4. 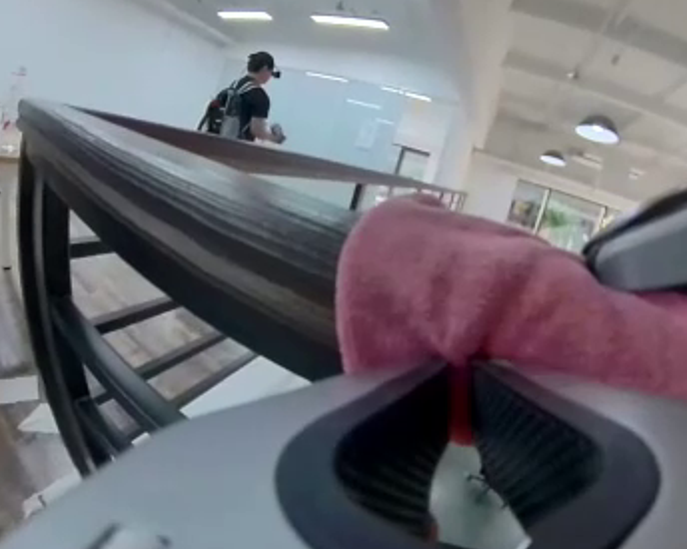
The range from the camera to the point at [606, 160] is 4.17 m.
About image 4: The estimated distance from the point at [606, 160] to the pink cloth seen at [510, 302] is 6.82 m.
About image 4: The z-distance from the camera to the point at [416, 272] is 0.12 m.
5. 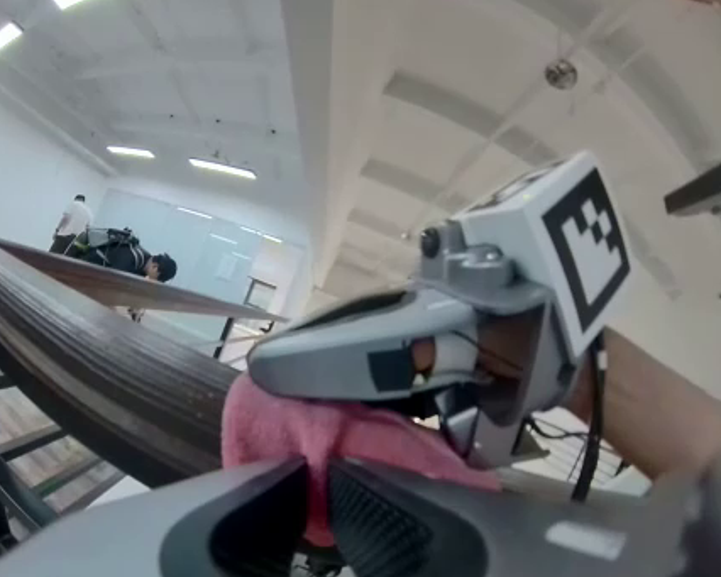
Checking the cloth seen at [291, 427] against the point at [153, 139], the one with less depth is the cloth seen at [291, 427].
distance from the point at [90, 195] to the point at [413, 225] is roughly 6.74 m
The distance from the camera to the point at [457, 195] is 3.79 m.
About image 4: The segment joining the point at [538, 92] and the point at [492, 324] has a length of 5.96 m.
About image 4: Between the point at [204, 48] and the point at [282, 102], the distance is 2.10 m.
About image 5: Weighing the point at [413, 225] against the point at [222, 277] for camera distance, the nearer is the point at [222, 277].
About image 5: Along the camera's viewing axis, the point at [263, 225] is 4.98 m out.
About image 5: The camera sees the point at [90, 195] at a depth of 3.60 m.
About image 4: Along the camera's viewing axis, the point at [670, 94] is 2.14 m out.
